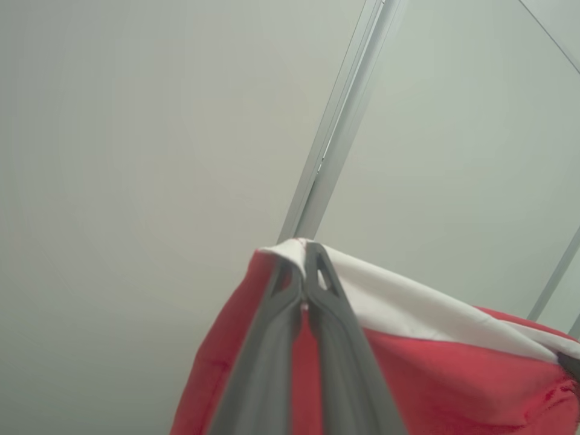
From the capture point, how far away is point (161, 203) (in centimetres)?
46.2

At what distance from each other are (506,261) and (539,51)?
55.7 cm

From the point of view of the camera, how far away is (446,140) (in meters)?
0.666

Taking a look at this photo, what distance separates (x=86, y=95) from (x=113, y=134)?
0.175 feet

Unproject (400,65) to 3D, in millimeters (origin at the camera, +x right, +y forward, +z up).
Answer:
(215, 564, 294)

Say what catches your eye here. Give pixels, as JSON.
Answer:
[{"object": "garment", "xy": [435, 368]}]

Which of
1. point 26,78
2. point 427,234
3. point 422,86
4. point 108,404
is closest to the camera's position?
point 26,78

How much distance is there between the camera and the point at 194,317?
0.538 m

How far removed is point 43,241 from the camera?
1.352 feet

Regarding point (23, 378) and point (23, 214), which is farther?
point (23, 378)

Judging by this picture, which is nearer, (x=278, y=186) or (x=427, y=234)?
(x=278, y=186)

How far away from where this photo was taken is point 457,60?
0.609 metres

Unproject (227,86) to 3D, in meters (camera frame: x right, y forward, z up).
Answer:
(-0.092, 0.452, 0.195)

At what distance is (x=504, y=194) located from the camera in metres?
0.747

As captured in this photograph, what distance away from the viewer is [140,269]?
47.6 cm

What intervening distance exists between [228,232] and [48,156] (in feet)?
0.865

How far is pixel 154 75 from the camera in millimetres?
411

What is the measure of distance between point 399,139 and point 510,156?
36.8cm
